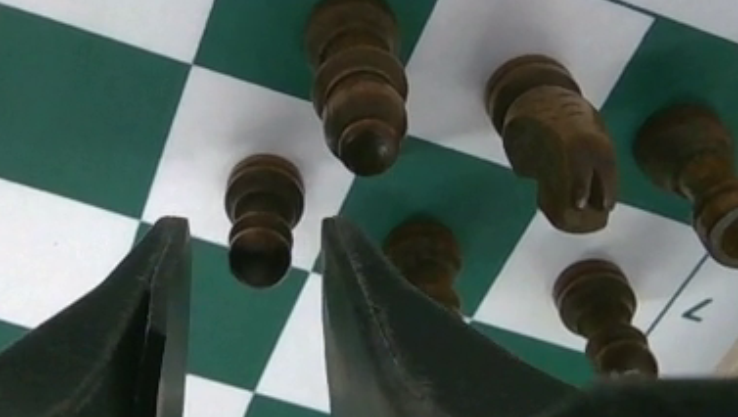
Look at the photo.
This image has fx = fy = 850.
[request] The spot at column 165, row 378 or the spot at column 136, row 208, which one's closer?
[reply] Between the spot at column 136, row 208 and the spot at column 165, row 378, the lens is nearest to the spot at column 165, row 378.
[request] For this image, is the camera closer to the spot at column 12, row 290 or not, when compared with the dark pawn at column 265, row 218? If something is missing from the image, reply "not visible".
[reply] no
